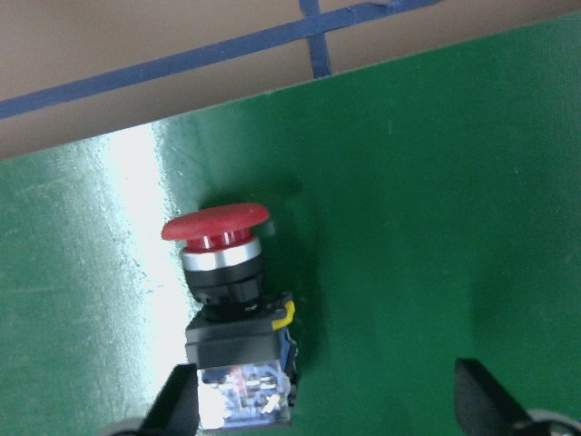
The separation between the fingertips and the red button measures 2.7 in.
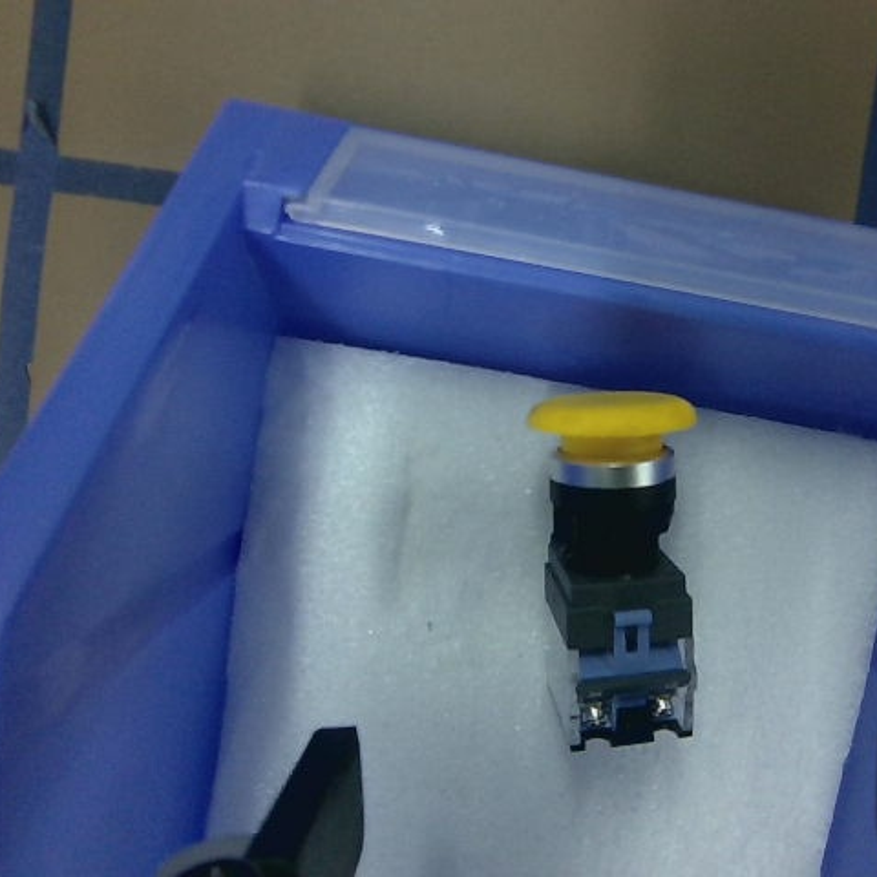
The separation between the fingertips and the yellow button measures 2.6 in.
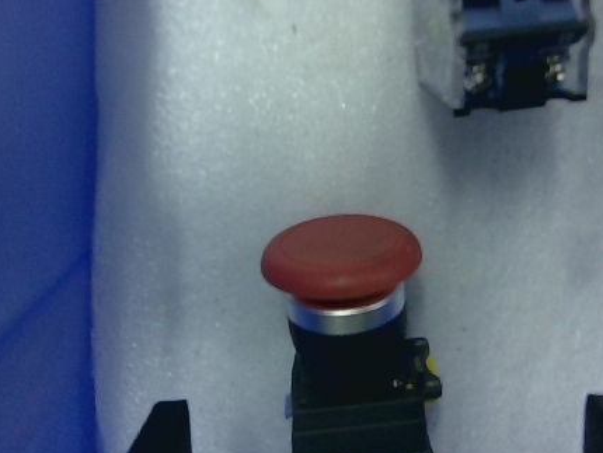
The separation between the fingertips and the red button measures 1.7 in.
